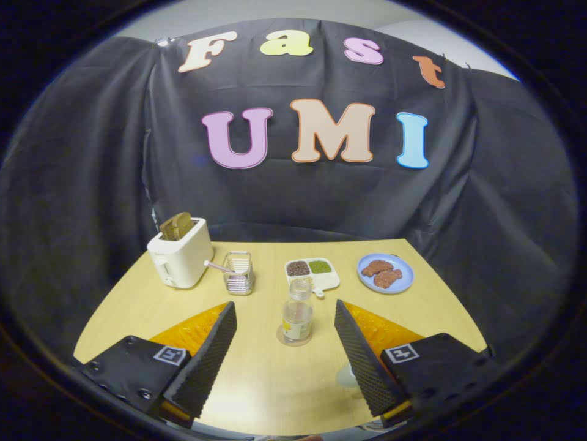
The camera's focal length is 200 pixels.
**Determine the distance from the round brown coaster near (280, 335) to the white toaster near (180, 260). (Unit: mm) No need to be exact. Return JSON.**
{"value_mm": 324}

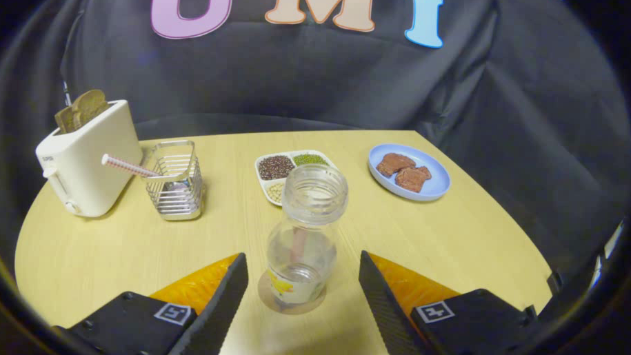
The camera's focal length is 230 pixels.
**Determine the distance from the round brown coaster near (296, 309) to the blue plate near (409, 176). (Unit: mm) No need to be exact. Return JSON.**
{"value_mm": 357}

